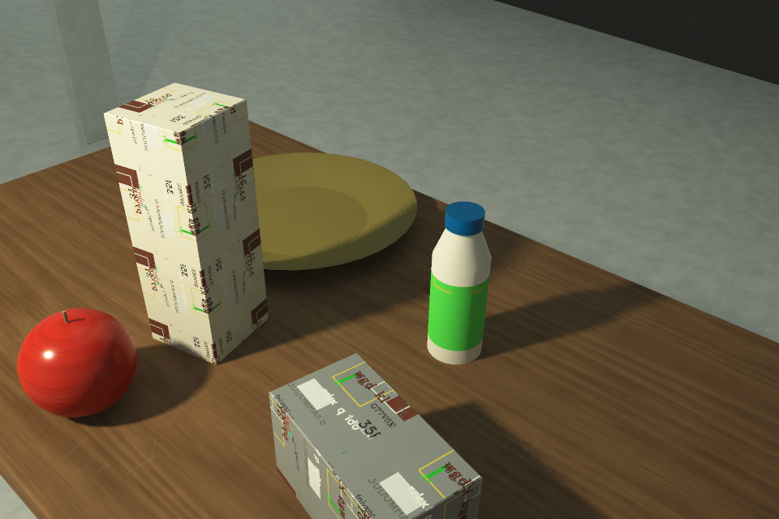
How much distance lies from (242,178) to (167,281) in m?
0.103

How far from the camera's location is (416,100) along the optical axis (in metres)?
3.359

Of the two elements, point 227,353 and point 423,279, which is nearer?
point 227,353

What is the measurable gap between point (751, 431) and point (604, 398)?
10.9 centimetres

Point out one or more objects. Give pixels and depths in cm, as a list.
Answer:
- plate [327, 209]: 80.7 cm

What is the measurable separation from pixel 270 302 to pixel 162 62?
3.428 metres

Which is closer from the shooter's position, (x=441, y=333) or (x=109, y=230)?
(x=441, y=333)

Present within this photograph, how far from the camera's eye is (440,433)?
0.538 metres

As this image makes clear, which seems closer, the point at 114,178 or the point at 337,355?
the point at 337,355

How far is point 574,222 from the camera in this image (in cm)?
244.4

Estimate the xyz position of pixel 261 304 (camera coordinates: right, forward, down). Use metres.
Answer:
(-0.112, 0.633, 0.040)

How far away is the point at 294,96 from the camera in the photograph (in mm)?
3372

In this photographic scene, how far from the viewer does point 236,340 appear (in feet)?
2.011

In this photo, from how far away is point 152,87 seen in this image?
3.453 m

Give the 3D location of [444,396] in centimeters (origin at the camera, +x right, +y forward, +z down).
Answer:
(4.3, 57.0, 10.9)

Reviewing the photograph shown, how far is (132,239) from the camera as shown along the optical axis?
567 mm

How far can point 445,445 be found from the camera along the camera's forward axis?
1.403 ft

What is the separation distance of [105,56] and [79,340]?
2618 mm
